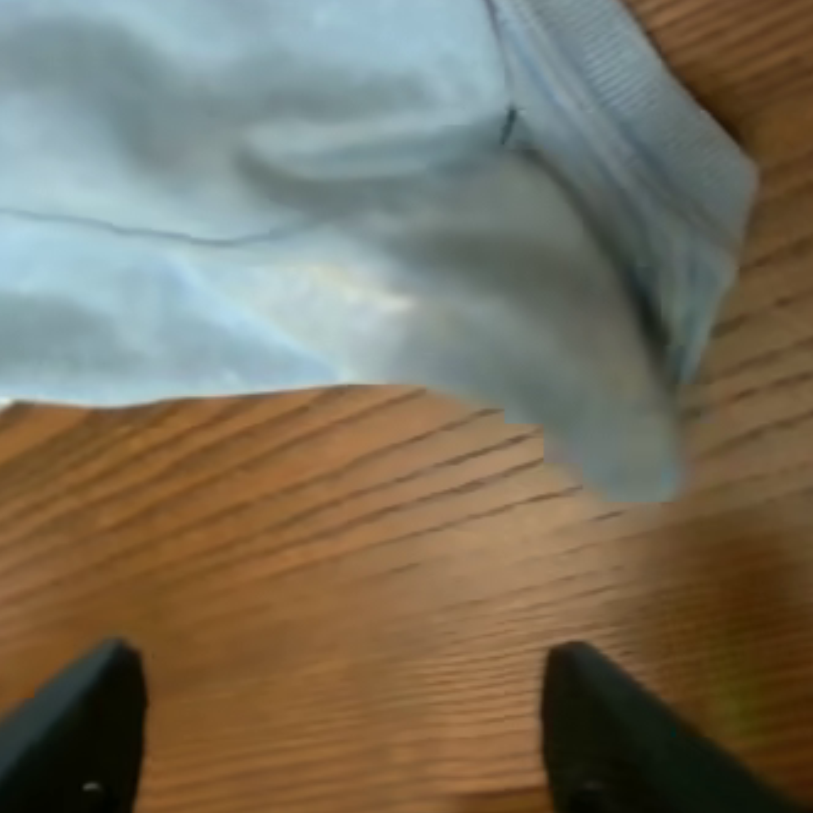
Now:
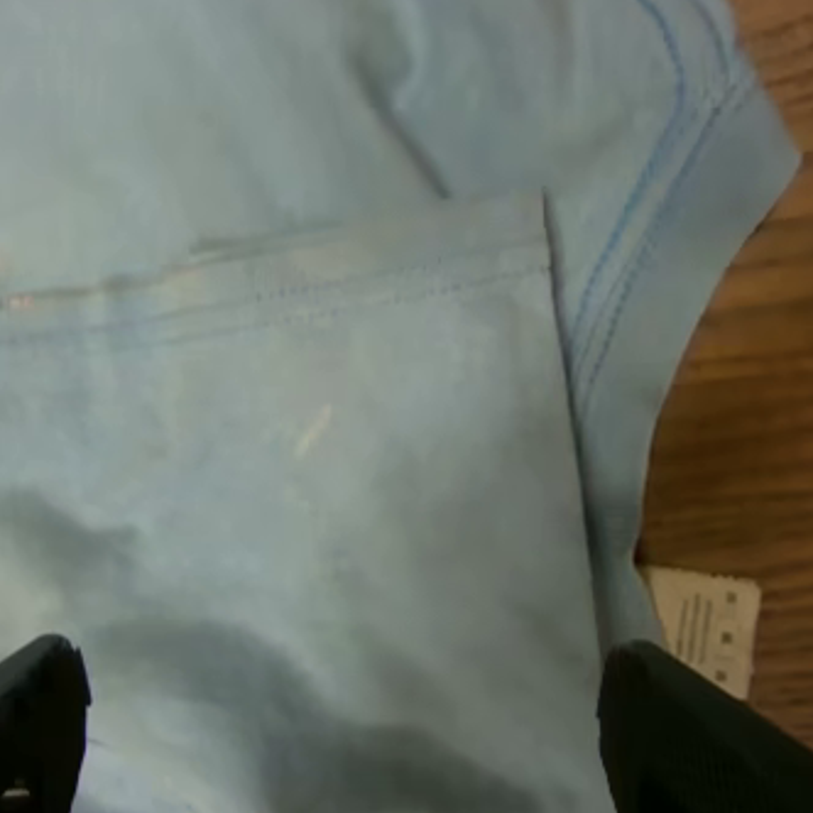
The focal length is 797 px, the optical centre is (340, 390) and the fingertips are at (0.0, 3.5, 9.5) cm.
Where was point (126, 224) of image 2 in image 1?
out of view
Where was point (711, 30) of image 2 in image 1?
out of view
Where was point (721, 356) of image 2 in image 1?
out of view
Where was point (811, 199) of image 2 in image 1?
out of view
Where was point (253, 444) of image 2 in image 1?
out of view
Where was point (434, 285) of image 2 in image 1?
out of view
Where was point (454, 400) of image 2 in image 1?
out of view
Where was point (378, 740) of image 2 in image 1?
[237, 72]
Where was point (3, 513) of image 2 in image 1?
out of view
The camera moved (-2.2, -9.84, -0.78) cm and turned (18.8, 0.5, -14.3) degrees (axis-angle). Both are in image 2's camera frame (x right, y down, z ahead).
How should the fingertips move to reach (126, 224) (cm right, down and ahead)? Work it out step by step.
Same point in image 1: out of view, so can't triangulate
Depth ≈ 20.0 cm
Right of the camera = (x - centre x) · depth / focal length = (126 - 340) · 20.0 / 797 = -5.4 cm
Down from the camera = (y - centre y) · depth / focal length = (224 - 390) · 20.0 / 797 = -4.2 cm
From the fingertips = (right, down, depth) - fingertips = (-5.4, -4.2, 20.0) - (0.0, 3.5, 9.5) = (-5.4, -7.7, 10.5) cm
If I closed now, would that point be between the fingertips? no
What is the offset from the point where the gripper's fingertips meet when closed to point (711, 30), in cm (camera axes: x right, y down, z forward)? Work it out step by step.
Same point in image 1: out of view, so can't triangulate
Depth ≈ 15.5 cm
Right of the camera = (x - centre x) · depth / focal length = (711 - 340) · 15.5 / 797 = 7.2 cm
Down from the camera = (y - centre y) · depth / focal length = (30 - 390) · 15.5 / 797 = -7.0 cm
From the fingertips = (right, down, depth) - fingertips = (7.2, -7.0, 15.5) - (0.0, 3.5, 9.5) = (7.2, -10.5, 6.0) cm
If I closed now, would that point be between the fingertips? no
